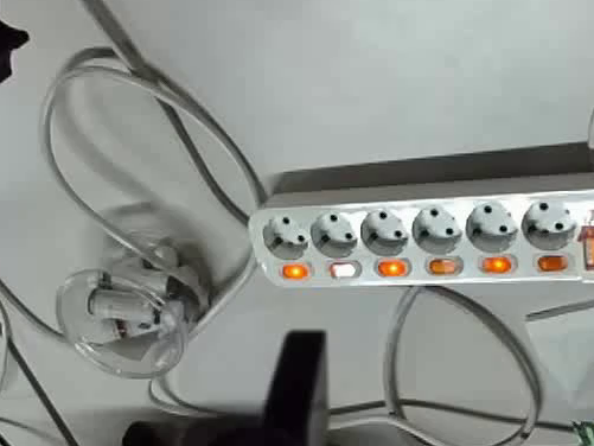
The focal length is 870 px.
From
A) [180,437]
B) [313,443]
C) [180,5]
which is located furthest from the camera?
[180,437]

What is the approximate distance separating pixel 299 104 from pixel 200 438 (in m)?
0.415

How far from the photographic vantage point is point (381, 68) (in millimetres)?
638

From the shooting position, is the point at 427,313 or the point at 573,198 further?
the point at 427,313

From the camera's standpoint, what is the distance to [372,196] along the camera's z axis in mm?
658

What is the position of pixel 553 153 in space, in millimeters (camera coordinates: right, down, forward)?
(190, -52, 630)

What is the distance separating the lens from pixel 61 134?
76.0 centimetres

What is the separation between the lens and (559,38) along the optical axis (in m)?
0.584

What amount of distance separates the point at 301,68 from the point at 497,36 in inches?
5.83

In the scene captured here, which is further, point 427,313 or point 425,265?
point 427,313

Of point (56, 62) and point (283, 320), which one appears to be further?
point (283, 320)

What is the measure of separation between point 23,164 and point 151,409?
0.291 metres

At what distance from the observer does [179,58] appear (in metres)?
0.686

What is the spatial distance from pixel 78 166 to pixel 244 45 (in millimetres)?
202

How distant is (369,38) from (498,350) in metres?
0.299

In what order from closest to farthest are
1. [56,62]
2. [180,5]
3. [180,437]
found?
[180,5] < [56,62] < [180,437]

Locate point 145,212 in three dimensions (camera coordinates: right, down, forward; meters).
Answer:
(-0.130, -0.008, 0.782)

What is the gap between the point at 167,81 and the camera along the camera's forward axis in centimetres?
70.2

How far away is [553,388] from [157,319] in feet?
1.158

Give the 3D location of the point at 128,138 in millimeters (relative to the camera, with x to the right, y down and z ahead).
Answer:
(-136, -69, 743)

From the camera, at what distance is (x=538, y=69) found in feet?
1.967

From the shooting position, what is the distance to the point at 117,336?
0.780 meters

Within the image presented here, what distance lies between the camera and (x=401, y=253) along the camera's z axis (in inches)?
26.34
